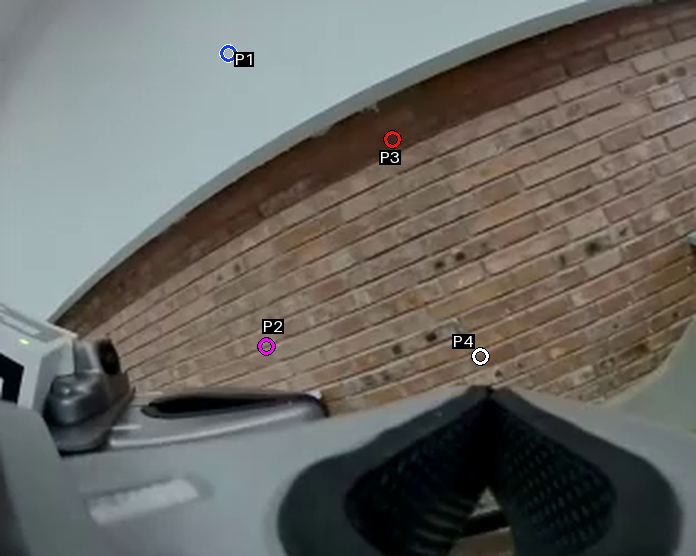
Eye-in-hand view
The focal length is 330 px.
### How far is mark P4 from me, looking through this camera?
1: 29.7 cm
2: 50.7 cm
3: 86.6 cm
3: 86.6 cm

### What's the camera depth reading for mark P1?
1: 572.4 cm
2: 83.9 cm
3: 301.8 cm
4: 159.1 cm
2: 83.9 cm

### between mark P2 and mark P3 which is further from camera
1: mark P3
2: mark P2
2: mark P2

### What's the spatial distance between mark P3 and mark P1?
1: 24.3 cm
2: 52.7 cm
2: 52.7 cm

